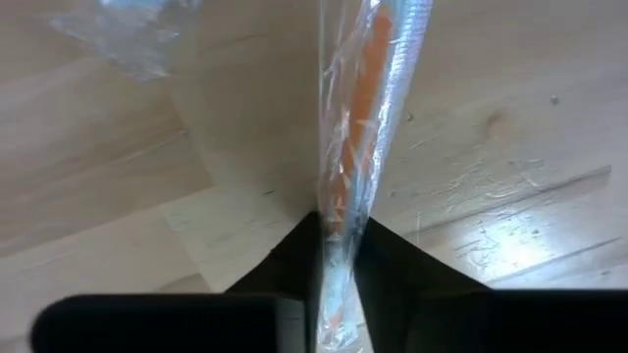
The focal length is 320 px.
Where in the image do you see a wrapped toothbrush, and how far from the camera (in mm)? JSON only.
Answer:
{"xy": [365, 118], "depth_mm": 84}

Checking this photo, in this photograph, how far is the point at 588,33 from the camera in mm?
83

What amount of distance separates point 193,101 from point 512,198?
10.6 centimetres

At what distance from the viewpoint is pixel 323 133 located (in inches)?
3.34

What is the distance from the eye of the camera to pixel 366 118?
0.084 m

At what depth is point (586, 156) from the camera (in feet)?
0.343

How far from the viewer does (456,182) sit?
10.2 centimetres

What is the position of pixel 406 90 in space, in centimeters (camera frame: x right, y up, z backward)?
(2.5, 2.2, -8.3)

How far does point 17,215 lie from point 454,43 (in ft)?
0.399

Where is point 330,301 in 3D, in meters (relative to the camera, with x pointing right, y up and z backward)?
(0.006, -0.044, -0.109)

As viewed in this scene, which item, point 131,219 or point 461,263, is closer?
point 131,219

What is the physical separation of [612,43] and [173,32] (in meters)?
0.113

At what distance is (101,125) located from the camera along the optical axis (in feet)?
0.248

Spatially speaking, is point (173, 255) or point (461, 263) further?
point (461, 263)

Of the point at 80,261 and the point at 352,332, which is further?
the point at 352,332

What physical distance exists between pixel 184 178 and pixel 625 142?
0.139m

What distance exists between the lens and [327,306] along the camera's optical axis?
11.0 centimetres

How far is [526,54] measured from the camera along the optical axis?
0.083 metres
